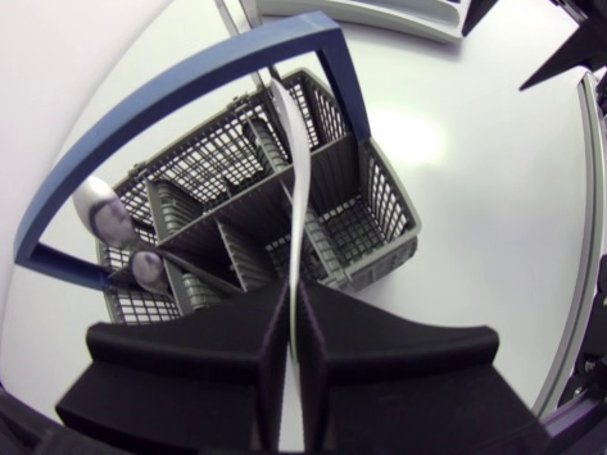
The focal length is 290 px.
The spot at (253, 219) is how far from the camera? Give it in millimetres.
217 mm

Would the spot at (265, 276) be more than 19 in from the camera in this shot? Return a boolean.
False

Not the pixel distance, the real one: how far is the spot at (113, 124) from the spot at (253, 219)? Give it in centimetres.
13.7 cm

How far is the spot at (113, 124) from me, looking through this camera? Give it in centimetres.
8.8 cm

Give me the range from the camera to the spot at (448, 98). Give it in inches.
11.5 in

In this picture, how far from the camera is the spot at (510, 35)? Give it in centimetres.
29.5 cm

